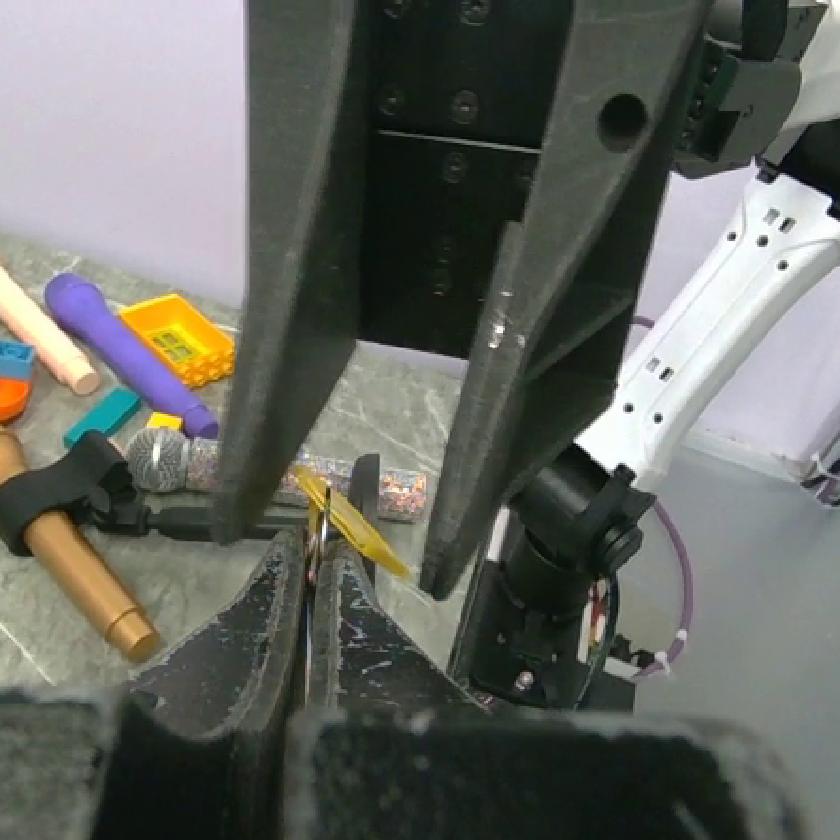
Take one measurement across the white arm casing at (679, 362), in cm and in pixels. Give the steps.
Real size ≈ 19.0 cm
Edges: (598, 458), (823, 195)
Apparent size = sqrt((823 - 598)^2 + (458 - 195)^2) = 346 px
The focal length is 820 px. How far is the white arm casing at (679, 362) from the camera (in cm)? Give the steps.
Distance from the camera = focal length * real size / apparent size = 820 * 19.0 / 346 = 45.0 cm
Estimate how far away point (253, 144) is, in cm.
14.1
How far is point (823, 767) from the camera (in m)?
0.550
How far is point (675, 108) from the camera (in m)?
0.143
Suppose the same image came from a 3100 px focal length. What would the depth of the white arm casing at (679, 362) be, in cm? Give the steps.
Distance from the camera = focal length * real size / apparent size = 3100 * 19.0 / 346 = 170.2 cm
